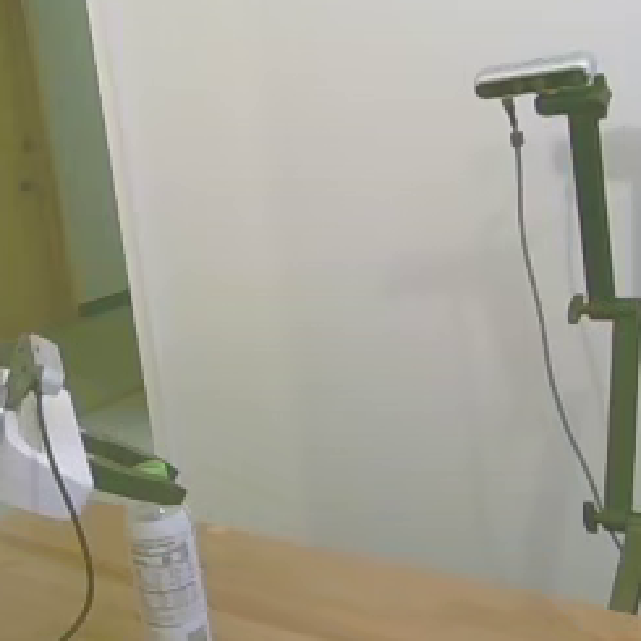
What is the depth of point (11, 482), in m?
0.747
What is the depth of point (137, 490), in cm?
85.0
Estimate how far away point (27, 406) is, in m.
0.854
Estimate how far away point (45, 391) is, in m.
0.902
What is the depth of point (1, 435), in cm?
75.0
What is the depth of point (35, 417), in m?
0.834
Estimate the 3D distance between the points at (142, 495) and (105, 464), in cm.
4.6
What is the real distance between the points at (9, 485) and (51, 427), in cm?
9.1
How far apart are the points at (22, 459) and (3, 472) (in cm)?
1.7
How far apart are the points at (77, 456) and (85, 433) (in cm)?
7.7
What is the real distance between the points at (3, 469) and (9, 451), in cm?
1.4
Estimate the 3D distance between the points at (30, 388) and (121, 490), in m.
0.127
